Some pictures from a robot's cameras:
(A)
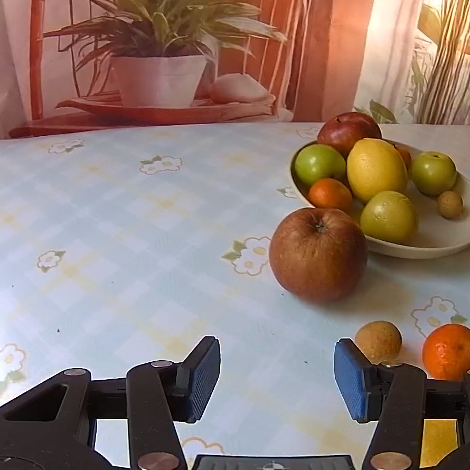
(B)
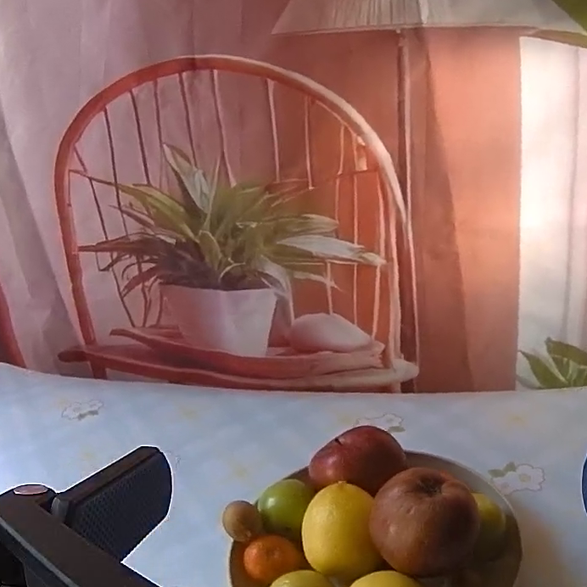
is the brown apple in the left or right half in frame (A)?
Right.

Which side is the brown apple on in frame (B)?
Right.

